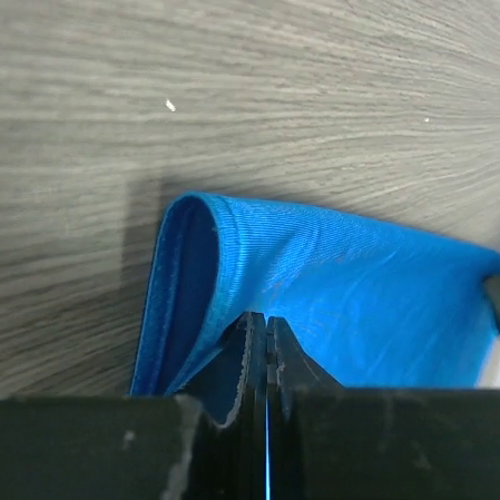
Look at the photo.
Is the blue napkin @ (x=380, y=300) left or right of the gripper, and by how much, in cm?
Answer: Right: 6.1 cm.
how far do I still have to push forward to be even with the blue napkin @ (x=380, y=300)
(Unit: cm)
Answer: ~5.5 cm.
